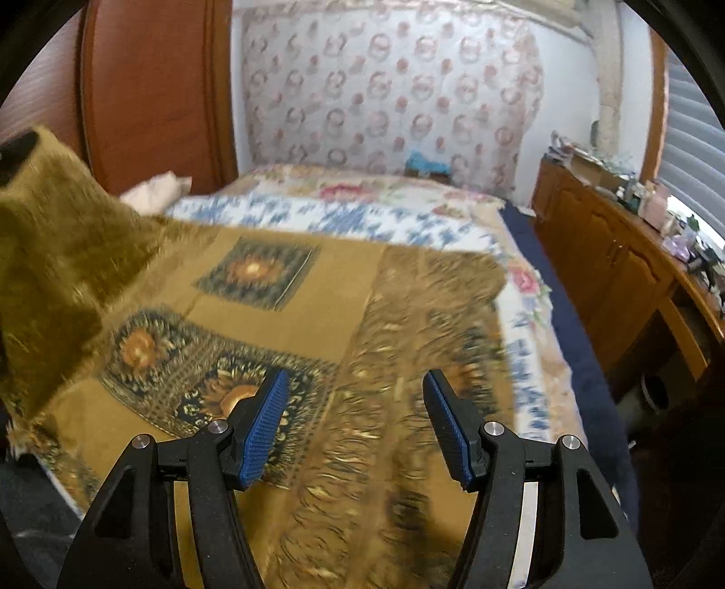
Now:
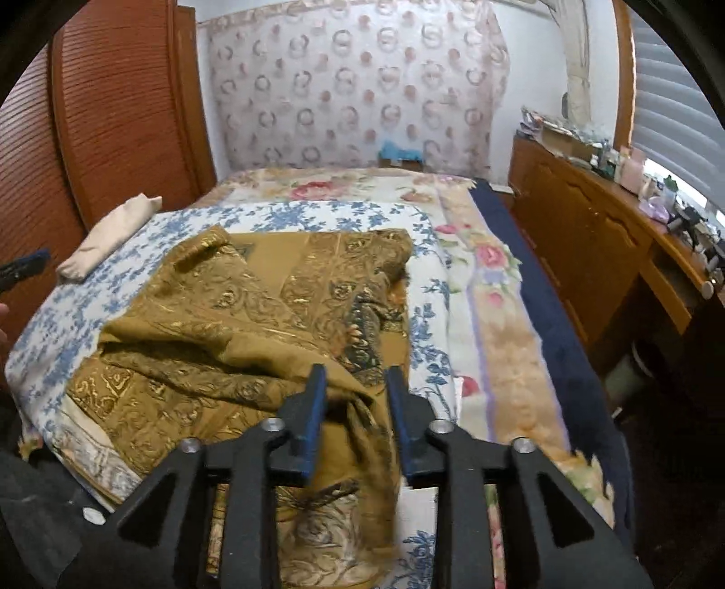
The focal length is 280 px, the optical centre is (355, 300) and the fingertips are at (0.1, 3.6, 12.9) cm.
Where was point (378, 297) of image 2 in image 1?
[487, 332]
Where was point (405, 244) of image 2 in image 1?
[500, 273]
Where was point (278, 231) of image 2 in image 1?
[340, 236]
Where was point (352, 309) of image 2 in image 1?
[465, 346]
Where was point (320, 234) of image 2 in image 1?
[394, 248]
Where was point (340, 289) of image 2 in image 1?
[438, 317]
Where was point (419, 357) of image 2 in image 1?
[520, 400]
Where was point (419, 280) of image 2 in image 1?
[507, 312]
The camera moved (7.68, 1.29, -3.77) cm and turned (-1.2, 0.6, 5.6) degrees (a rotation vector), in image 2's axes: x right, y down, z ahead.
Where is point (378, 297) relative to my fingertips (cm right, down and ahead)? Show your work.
Same point in image 1: (487, 332)
Lens distortion: too large to triangulate
Depth ≈ 22.7 cm
Right of the camera = (x - centre x) × depth / focal length = (378 - 355) × 22.7 / 280 = 1.9 cm
Down from the camera = (y - centre y) × depth / focal length = (297 - 300) × 22.7 / 280 = -0.2 cm
From the fingertips = (right, down, depth) - fingertips = (1.9, -0.2, 22.7) - (0.1, 3.6, 12.9) = (1.8, -3.8, 9.8) cm
Would closing now pinch that exact spot? no
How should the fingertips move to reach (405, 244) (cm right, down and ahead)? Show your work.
Same point in image 1: (500, 273)
Lens distortion: too large to triangulate
Depth ≈ 26.6 cm
Right of the camera ≈ 4.9 cm
Down from the camera ≈ -5.4 cm
From the fingertips = (right, down, depth) - fingertips = (4.9, -5.4, 26.6) - (0.1, 3.6, 12.9) = (4.8, -9.0, 13.7) cm
Would closing now pinch that exact spot? no
